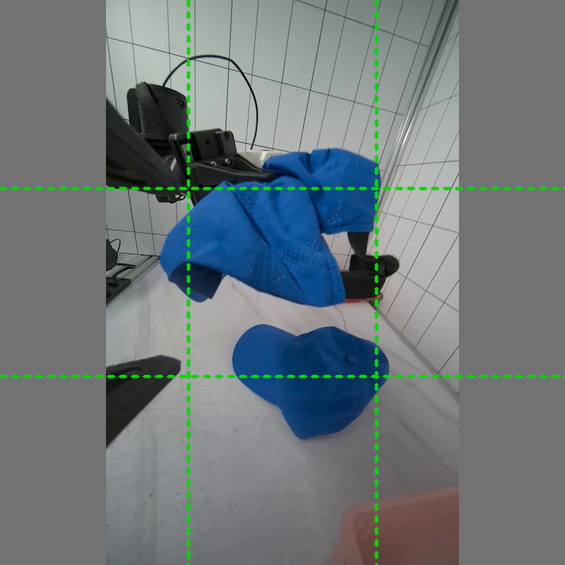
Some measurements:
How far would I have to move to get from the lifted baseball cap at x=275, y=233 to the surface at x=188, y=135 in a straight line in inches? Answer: 6.5 inches
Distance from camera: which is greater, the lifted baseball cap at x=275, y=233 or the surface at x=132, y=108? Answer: the surface at x=132, y=108
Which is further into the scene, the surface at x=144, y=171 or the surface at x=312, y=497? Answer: the surface at x=312, y=497
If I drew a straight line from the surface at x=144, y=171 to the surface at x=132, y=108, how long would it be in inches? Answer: 10.2 inches
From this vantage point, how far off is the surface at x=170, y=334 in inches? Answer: 17.0 inches
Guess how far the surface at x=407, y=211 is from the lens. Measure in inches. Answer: 24.9 inches
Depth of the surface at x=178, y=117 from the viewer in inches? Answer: 9.5 inches
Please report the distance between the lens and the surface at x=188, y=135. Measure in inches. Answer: 8.6 inches
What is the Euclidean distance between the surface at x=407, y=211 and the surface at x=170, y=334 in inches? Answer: 28.2 inches
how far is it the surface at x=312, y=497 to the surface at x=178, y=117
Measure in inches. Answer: 19.1 inches
